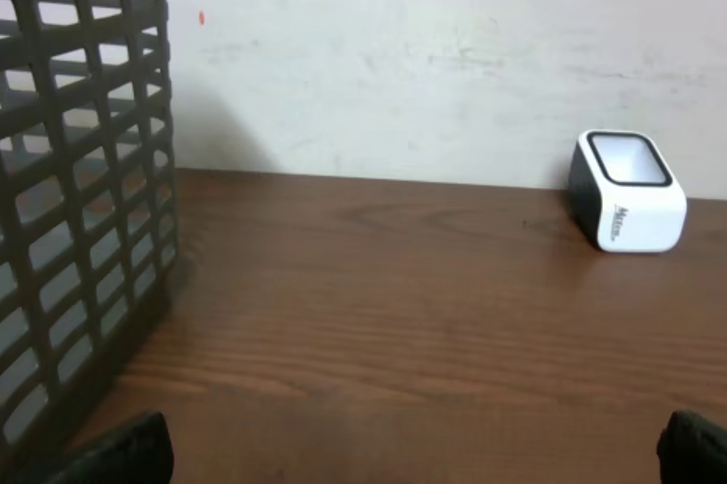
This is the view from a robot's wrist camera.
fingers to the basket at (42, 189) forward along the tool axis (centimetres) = 15.0
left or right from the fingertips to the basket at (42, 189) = left
